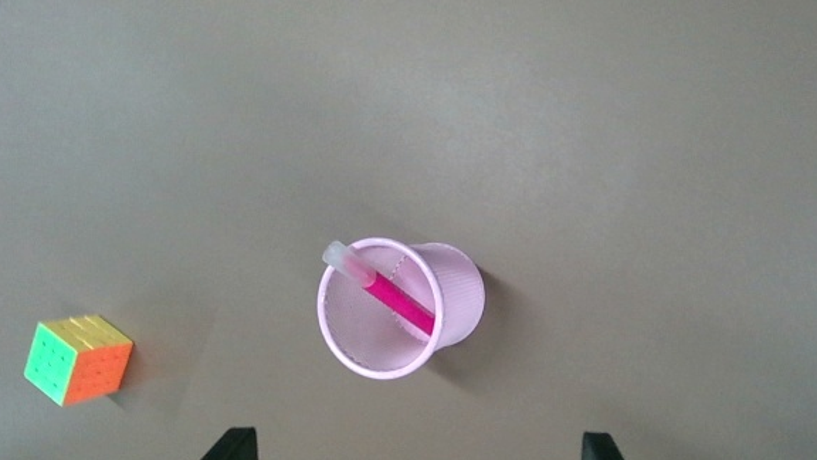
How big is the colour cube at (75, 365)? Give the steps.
Physical size ≈ 9.3 cm
Edges: (64, 405), (91, 315)
Apparent size = √((91 - 64)² + (405 - 315)²) = 94 px
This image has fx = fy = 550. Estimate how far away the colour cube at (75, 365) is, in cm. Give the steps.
Distance = focal length × physical size / apparent size = 550 × 9.3 / 94 = 54.4 cm
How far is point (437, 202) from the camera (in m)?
0.434
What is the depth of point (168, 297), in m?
0.539
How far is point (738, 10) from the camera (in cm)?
35.4
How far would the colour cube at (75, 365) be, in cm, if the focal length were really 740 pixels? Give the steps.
Distance = focal length × physical size / apparent size = 740 × 9.3 / 94 = 73.2 cm
